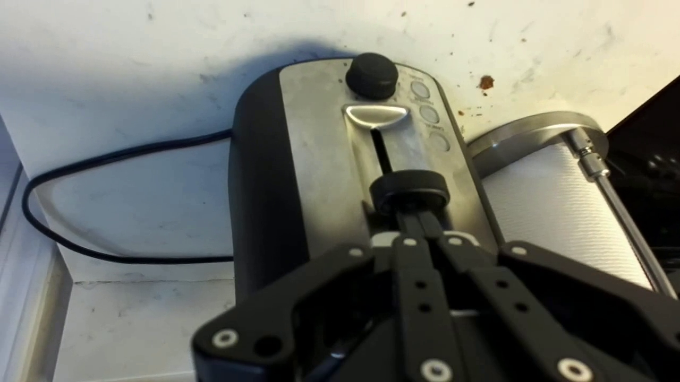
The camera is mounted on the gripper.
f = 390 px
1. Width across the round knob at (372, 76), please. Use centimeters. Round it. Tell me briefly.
Maybe 3 cm.
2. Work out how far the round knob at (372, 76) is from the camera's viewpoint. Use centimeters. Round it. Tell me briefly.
Looks like 21 cm.
